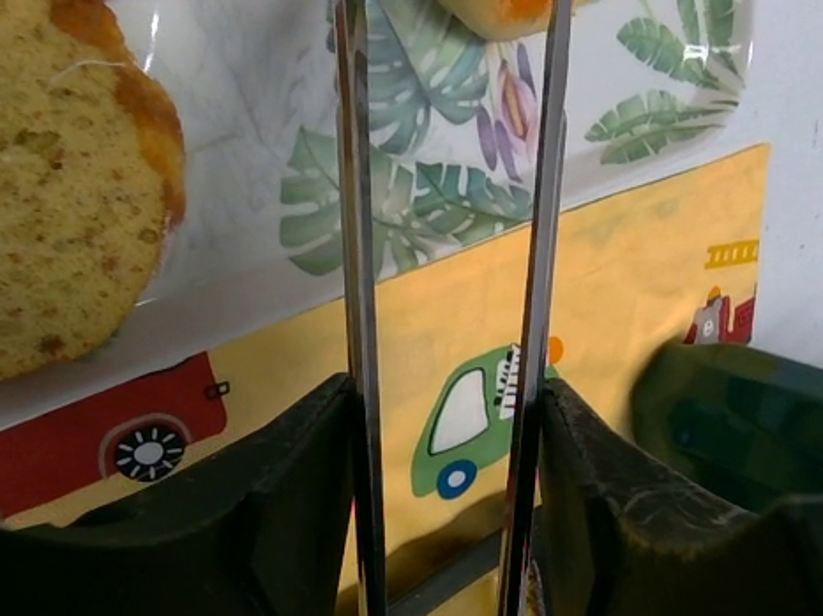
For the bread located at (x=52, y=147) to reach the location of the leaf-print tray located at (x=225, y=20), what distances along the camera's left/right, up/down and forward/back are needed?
Right by 2.2 centimetres; up by 4.0 centimetres; forward by 3.5 centimetres

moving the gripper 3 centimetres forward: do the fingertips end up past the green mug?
No

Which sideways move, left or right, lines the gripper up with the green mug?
Right

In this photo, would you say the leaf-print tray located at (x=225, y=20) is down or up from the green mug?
Up

